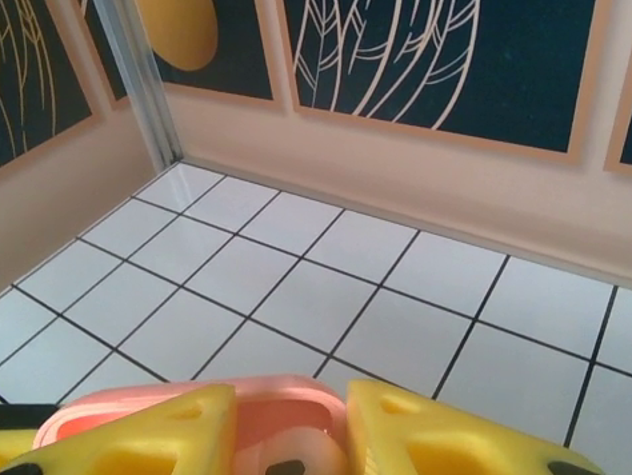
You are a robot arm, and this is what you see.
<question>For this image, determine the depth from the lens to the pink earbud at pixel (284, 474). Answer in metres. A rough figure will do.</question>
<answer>0.09 m</answer>
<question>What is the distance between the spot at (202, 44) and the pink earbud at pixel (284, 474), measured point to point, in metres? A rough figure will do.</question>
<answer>0.68 m</answer>
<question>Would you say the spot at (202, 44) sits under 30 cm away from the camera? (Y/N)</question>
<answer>N</answer>
